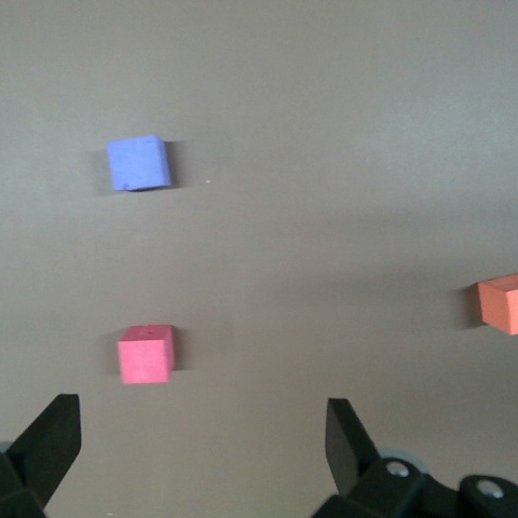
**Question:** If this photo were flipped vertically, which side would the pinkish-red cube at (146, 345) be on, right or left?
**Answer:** left

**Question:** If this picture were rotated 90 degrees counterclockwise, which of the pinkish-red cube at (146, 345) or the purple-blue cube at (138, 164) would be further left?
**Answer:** the purple-blue cube

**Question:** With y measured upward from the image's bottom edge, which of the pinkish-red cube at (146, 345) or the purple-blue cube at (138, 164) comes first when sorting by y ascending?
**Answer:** the pinkish-red cube

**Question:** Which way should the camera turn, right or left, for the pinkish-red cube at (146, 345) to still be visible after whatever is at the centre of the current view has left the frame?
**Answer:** left

